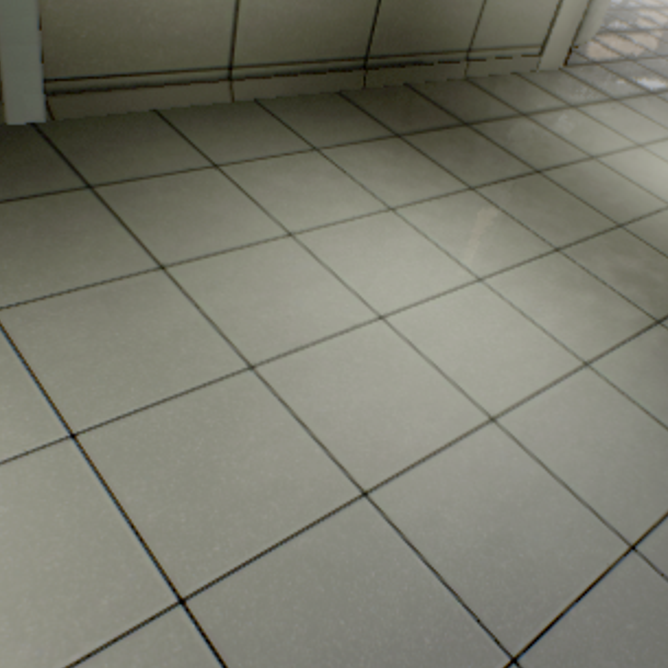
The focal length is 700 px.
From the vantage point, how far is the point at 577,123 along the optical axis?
13.1 ft

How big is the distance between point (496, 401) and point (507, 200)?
1320 mm

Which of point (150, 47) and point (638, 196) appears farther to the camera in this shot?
point (638, 196)

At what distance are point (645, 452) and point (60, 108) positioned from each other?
2.44m

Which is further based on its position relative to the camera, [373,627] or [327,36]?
[327,36]

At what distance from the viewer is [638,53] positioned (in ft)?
18.1

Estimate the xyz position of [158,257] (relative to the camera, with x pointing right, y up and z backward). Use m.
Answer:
(-0.55, 0.24, -2.28)

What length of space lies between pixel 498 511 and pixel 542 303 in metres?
1.01

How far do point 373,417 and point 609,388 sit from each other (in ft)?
2.77

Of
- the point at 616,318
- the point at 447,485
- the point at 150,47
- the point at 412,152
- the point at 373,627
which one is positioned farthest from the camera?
the point at 412,152

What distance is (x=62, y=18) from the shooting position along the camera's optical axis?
259 cm

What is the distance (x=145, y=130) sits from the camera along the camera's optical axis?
288 cm

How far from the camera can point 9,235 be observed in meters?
2.21

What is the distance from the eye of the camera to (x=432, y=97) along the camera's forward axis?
3.83 metres

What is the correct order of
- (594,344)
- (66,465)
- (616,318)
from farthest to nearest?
(616,318) → (594,344) → (66,465)

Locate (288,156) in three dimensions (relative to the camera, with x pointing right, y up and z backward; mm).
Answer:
(-185, 744, -2964)

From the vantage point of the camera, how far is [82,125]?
9.20 feet

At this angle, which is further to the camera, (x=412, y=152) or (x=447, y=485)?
(x=412, y=152)

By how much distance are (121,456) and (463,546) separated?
2.75 ft

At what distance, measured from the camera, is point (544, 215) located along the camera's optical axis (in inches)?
120

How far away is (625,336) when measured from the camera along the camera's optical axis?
2.47 metres

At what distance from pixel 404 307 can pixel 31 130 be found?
156 centimetres

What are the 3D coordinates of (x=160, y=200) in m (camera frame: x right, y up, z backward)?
(-0.60, 0.47, -2.52)
